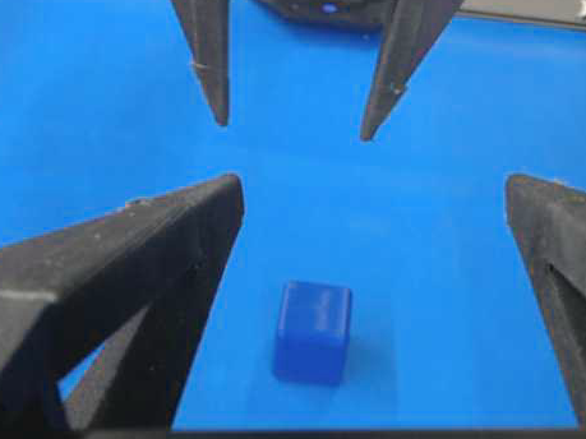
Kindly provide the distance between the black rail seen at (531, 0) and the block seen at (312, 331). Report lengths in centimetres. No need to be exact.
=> Straight line: 54 centimetres.
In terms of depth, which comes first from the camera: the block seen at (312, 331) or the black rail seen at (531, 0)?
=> Closer: the block
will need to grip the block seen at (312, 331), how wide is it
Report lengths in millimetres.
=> Roughly 37 millimetres.
